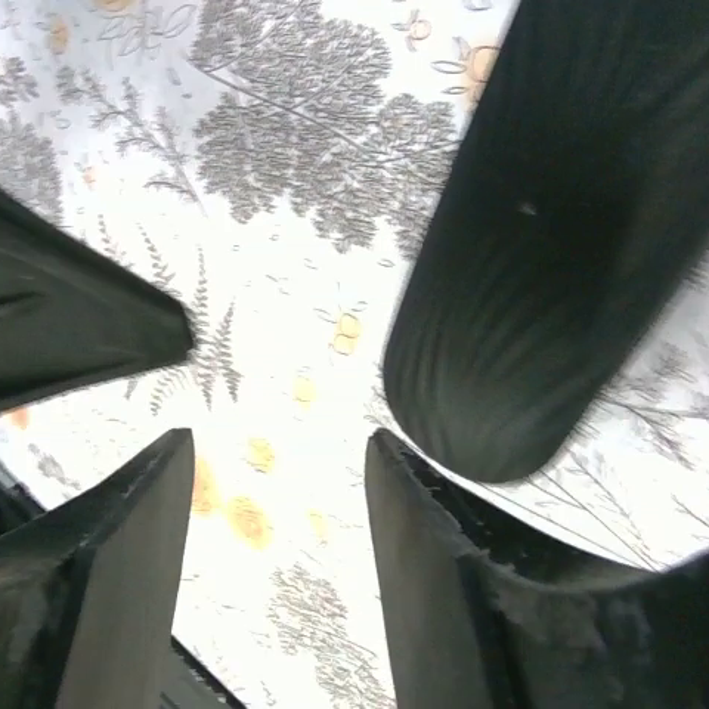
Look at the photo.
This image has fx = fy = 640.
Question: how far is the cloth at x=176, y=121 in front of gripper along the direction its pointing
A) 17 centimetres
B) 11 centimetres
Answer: A

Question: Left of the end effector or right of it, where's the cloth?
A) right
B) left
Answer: B

